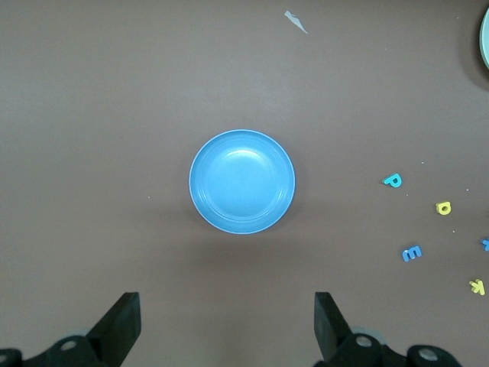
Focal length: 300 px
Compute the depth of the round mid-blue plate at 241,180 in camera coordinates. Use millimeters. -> Its depth is about 571 mm.
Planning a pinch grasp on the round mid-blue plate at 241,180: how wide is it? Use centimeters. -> 19.6 cm or so.
